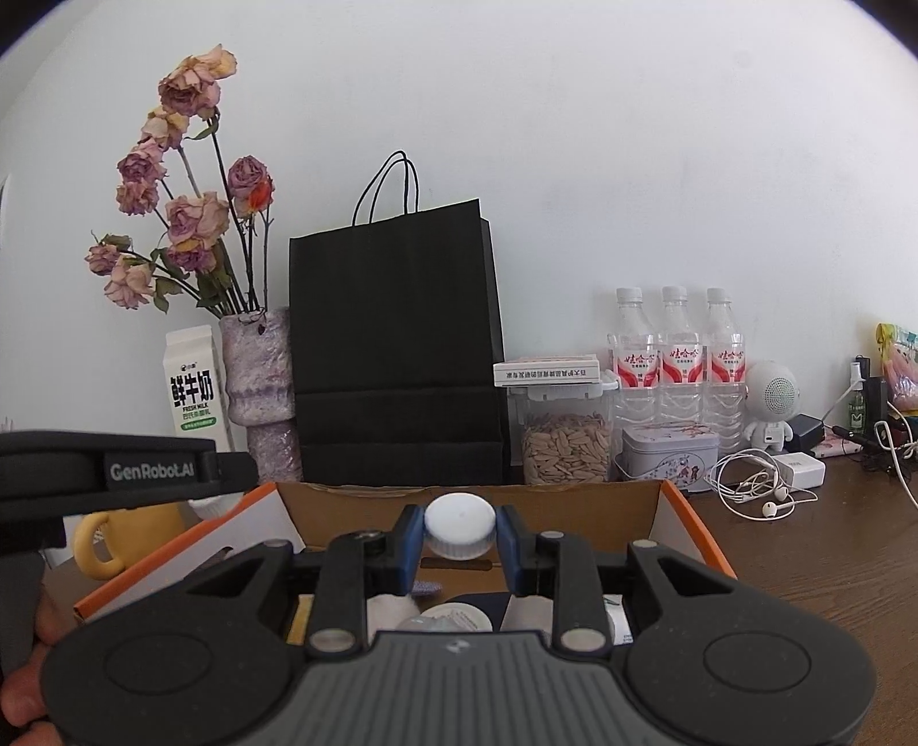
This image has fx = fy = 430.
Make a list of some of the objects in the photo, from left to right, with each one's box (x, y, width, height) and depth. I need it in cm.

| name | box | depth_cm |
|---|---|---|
| yellow mug | [73, 503, 113, 78] | 29.7 |
| open cardboard box | [75, 481, 660, 139] | 29.5 |
| white milk carton | [163, 325, 79, 194] | 47.0 |
| purple flower vase | [220, 308, 82, 176] | 49.3 |
| black paper bag | [290, 151, 219, 335] | 46.5 |
| clear plastic food container | [515, 371, 104, 113] | 44.0 |
| clear plastic water bottle | [608, 287, 51, 166] | 47.4 |
| clear plastic water bottle | [659, 286, 46, 137] | 46.4 |
| clear plastic water bottle | [704, 287, 42, 167] | 45.9 |
| white wired earphones | [705, 449, 113, 73] | 36.9 |
| white robot-shaped speaker | [743, 361, 57, 92] | 43.1 |

